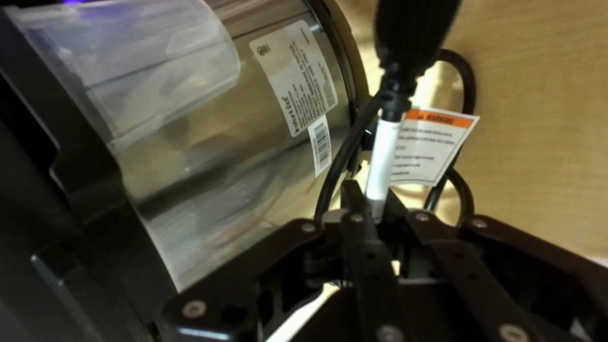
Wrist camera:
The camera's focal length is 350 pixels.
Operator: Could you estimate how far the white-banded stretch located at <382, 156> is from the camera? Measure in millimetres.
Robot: About 141 millimetres.
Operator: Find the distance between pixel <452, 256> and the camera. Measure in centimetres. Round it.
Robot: About 10 centimetres.
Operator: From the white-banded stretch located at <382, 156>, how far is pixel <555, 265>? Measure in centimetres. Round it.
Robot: About 7 centimetres.
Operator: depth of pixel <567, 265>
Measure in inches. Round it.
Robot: About 4 inches.
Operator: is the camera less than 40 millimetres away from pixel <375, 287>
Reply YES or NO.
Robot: NO.
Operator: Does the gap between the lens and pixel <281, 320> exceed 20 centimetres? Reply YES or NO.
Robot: NO.
